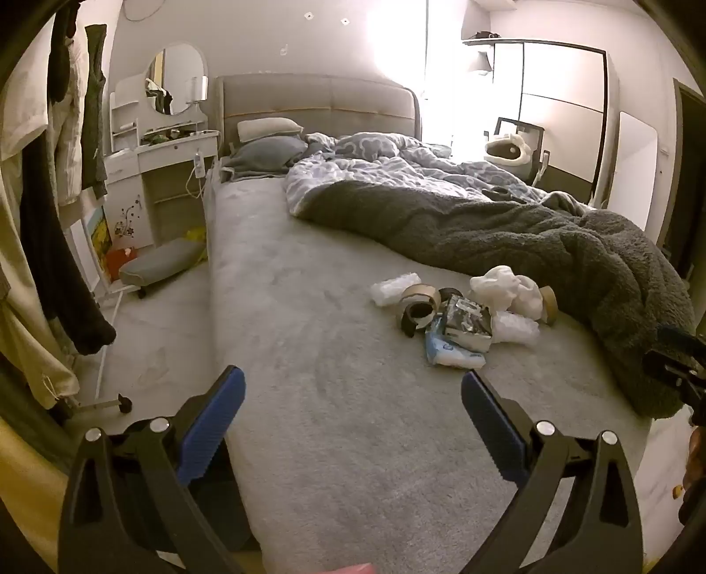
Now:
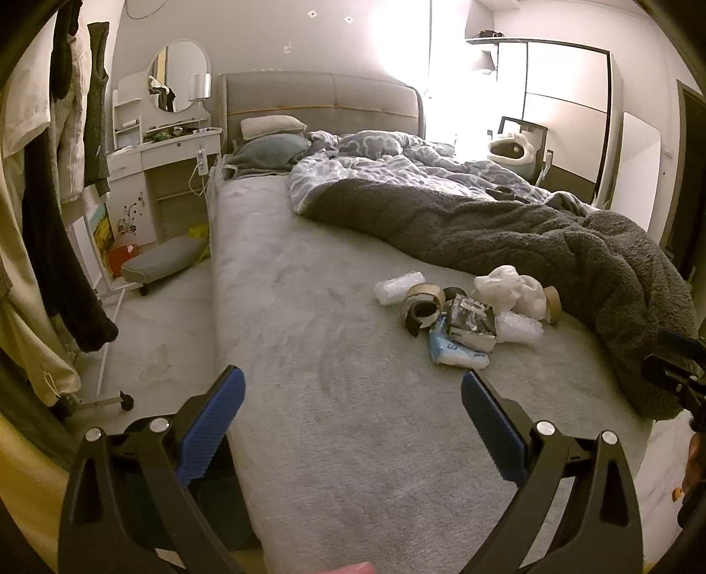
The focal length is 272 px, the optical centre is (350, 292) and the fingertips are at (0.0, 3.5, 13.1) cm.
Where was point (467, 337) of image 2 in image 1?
[463, 338]
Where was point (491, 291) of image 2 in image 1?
[487, 291]
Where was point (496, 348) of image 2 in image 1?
[492, 348]
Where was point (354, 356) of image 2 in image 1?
[350, 357]
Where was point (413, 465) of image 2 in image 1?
[409, 465]
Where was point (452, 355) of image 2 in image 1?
[447, 355]
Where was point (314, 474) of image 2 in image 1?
[311, 475]
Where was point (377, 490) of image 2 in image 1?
[373, 490]
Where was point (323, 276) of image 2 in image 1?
[319, 277]
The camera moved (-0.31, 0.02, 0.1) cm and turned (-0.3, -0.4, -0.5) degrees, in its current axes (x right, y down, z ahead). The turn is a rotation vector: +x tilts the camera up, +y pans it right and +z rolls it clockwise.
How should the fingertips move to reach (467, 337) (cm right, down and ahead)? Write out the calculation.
In image 1: (463, 338)
Lens distortion: small
Without the rotation = (463, 338) rotated by (0.3, 0.4, 0.5) degrees = (465, 338)
Shift in x = 465 - 467 = -2 px, too small to triangulate
Depth by eye: about 24.9 cm
Right of the camera: about 11.5 cm
Down from the camera: about 4.5 cm
From the fingertips = (right, down, depth) - fingertips = (11.5, 4.5, 24.9) - (0.0, 3.5, 13.1) = (11.5, 1.0, 11.8) cm
Would closing now pinch that exact spot? no
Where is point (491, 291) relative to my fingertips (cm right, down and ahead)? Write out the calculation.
In image 1: (487, 291)
Lens distortion: too large to triangulate
Depth by eye: about 29.7 cm
Right of the camera: about 17.0 cm
Down from the camera: about -0.1 cm
From the fingertips = (right, down, depth) - fingertips = (17.0, -0.1, 29.7) - (0.0, 3.5, 13.1) = (17.0, -3.6, 16.6) cm
Would closing now pinch that exact spot? no
